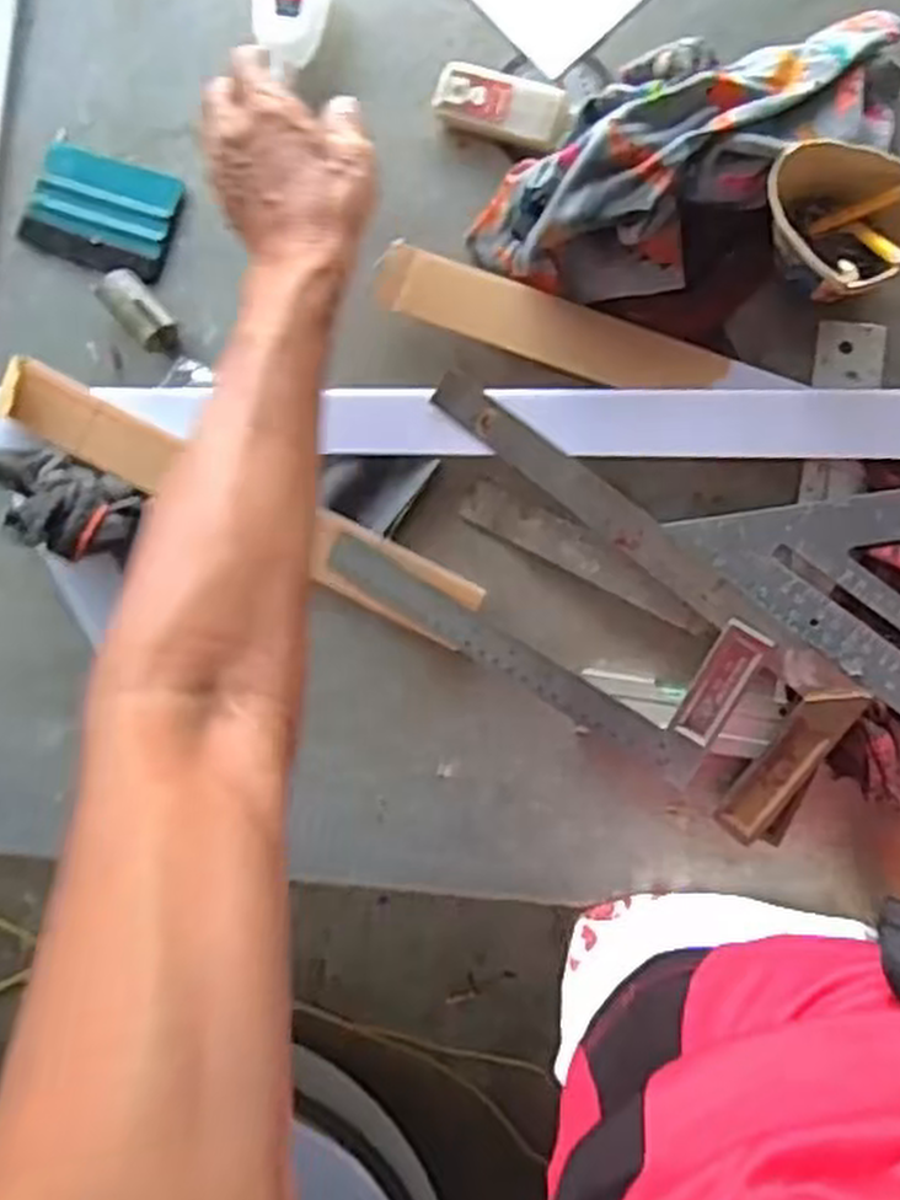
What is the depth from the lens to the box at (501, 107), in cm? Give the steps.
Edge pixels: (434, 88), (567, 126)
True size across the line of sight ≈ 8.6 cm
Size in pixels = √((567 − 434)² + (126 − 88)²) = 138 px
Focal length ≈ 980 px
Depth = focal length × true size / size in pixels = 980 × 8.6 / 138 = 61.1 cm
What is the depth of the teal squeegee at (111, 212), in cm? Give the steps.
Edge pixels: (30, 190), (176, 236)
True size across the line of sight ≈ 9.9 cm
Size in pixels = √((176 − 30)² + (236 − 190)²) = 153 px
Depth = focal length × true size / size in pixels = 980 × 9.9 / 153 = 63.4 cm
